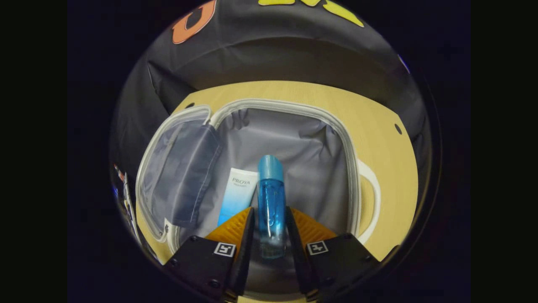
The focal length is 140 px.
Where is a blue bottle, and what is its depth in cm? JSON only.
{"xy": [271, 189], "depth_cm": 14.2}
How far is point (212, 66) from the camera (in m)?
0.361
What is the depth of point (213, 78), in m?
0.416
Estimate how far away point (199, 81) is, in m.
0.402
